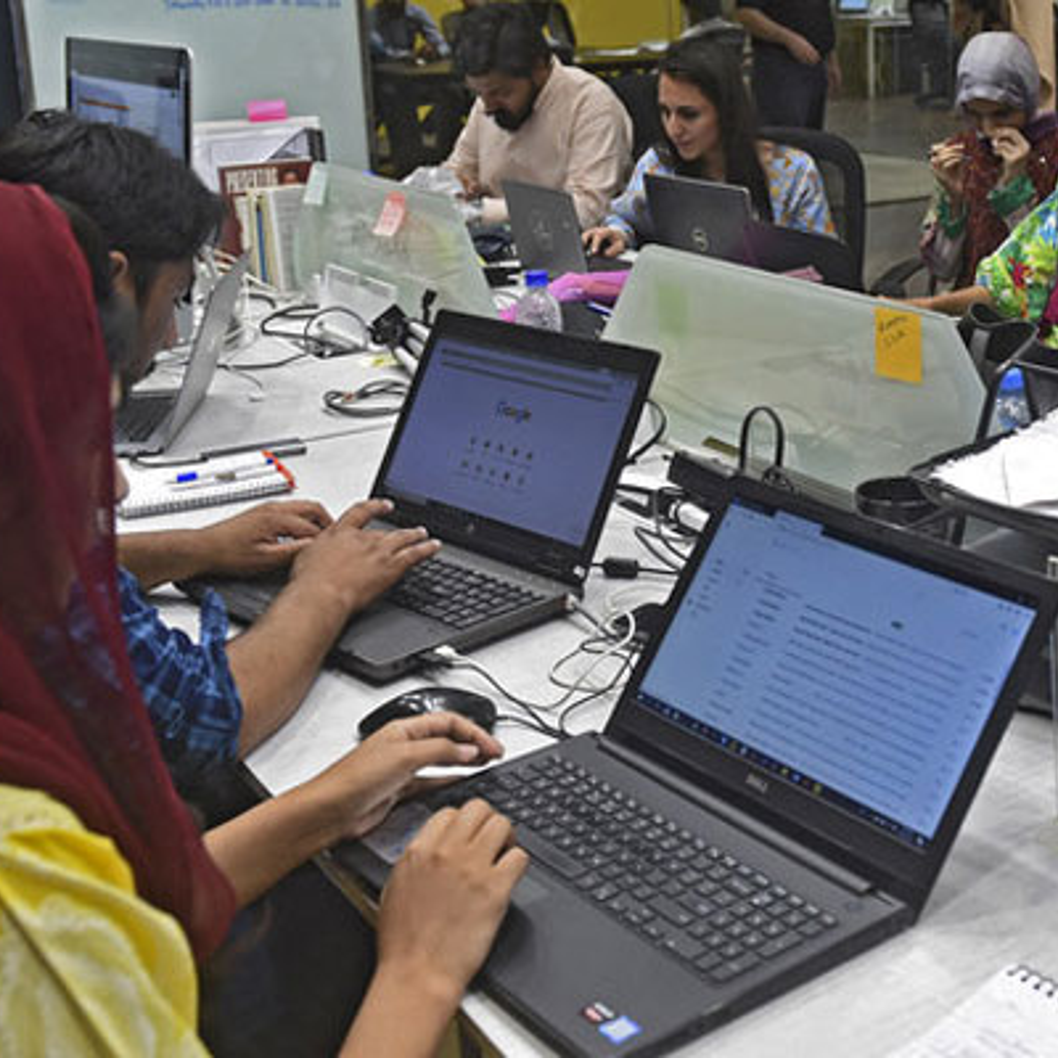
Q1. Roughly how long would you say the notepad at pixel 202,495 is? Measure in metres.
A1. 0.18m

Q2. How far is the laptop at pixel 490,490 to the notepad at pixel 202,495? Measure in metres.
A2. 0.41m

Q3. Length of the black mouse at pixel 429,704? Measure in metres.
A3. 0.11m

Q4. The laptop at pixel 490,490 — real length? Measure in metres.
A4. 0.37m

